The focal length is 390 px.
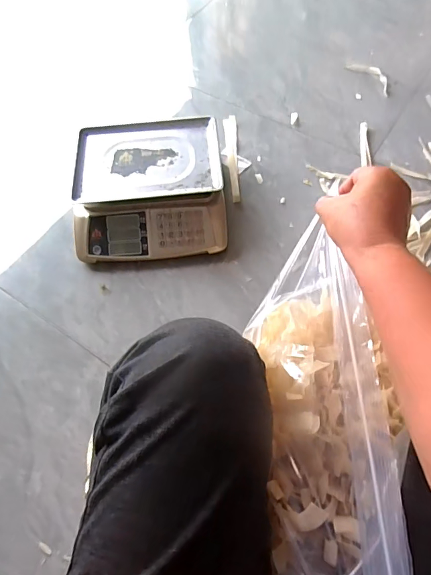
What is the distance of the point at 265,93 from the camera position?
1.17m

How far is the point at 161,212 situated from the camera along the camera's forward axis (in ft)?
2.90

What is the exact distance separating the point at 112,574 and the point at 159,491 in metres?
0.07

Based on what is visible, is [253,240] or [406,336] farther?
[253,240]

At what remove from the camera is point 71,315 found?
0.85m

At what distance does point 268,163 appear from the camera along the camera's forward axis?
40.84 inches

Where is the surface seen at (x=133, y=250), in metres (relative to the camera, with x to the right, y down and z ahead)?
(-0.183, -0.082, 0.881)

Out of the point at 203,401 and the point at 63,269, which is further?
the point at 63,269

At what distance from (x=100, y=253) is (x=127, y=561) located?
0.68 m

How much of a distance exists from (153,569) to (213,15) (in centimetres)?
153.4

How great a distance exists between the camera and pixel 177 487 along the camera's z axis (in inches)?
12.81

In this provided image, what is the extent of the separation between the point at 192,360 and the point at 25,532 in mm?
571

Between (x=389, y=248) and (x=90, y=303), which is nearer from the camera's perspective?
(x=389, y=248)

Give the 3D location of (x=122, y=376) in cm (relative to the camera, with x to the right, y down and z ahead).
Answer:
(-9.5, 9.1, 40.0)

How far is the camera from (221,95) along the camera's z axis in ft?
3.83

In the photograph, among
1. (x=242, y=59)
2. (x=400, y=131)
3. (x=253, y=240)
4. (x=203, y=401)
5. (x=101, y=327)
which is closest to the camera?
(x=203, y=401)

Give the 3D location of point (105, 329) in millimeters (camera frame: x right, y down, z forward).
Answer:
(-233, 89, 836)

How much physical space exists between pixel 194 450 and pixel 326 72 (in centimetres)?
122.9

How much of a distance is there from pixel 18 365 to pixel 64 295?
0.17m

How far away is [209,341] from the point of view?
377mm

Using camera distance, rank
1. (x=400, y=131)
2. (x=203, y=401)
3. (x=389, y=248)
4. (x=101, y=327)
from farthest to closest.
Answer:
(x=400, y=131) > (x=101, y=327) > (x=203, y=401) > (x=389, y=248)

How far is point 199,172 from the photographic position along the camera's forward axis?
0.90 meters

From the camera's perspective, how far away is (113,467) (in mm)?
344
